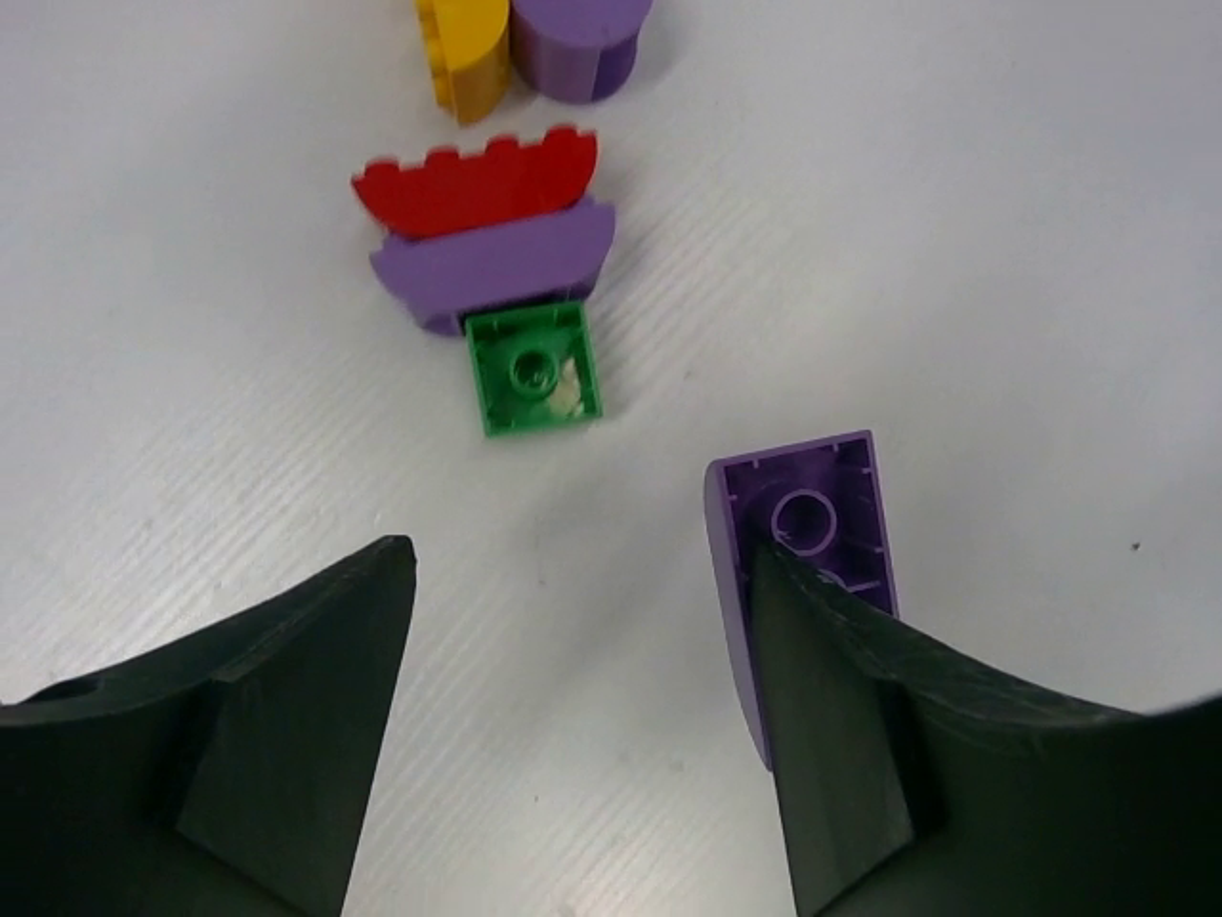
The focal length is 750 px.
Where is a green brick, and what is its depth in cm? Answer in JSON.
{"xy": [531, 354], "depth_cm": 20.0}
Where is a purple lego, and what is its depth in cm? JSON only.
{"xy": [575, 46], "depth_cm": 19.0}
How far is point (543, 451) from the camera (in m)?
0.22
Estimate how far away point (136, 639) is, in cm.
20.4
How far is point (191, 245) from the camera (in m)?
0.21
